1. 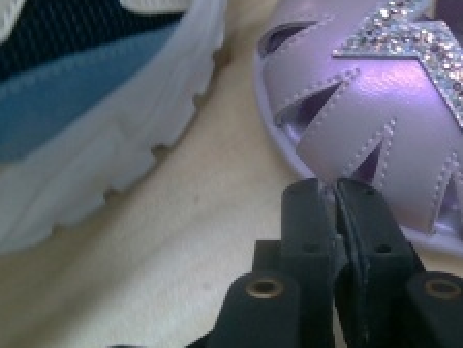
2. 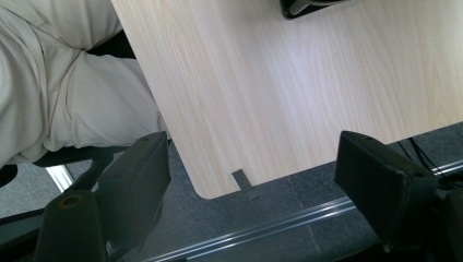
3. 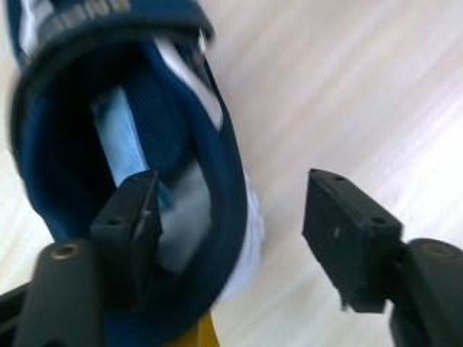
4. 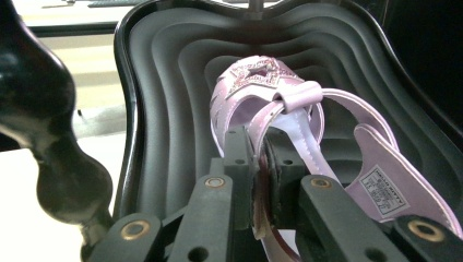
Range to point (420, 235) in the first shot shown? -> 9.4 cm
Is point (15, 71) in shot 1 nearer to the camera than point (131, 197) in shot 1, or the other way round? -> point (15, 71) in shot 1
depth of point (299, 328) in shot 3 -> 20.1 cm
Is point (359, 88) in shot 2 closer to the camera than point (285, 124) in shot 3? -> no
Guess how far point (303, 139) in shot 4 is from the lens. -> 13.0 cm
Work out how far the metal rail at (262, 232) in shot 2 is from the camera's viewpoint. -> 126.5 cm
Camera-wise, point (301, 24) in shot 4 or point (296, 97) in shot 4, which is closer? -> point (296, 97) in shot 4
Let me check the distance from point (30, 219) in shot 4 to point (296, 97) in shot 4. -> 34.7 cm
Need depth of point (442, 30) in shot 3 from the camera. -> 18.3 cm
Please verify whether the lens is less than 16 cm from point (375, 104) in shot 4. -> no
